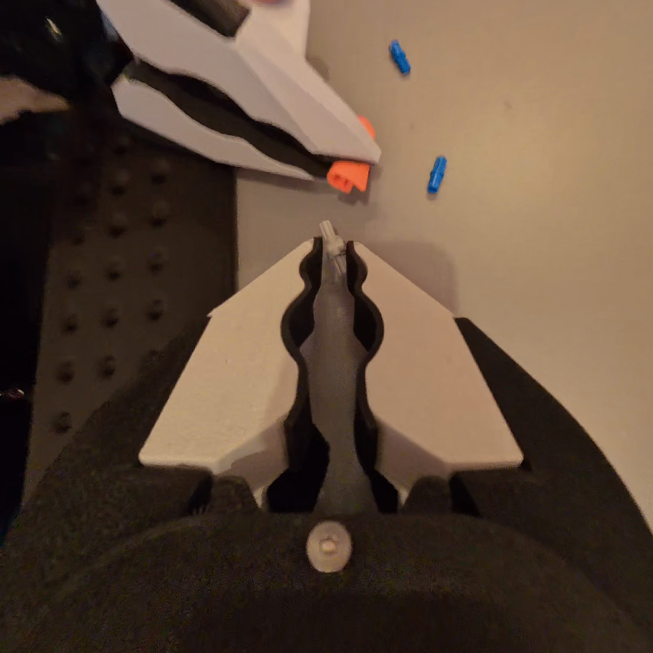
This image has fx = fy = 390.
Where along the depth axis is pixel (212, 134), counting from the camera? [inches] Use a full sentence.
From the lens, pixel (212, 134) is about 5.6 inches away.
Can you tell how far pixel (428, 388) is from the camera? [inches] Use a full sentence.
From the viewpoint of this photo, pixel (428, 388) is 3.1 inches away.
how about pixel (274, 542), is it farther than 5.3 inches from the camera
No
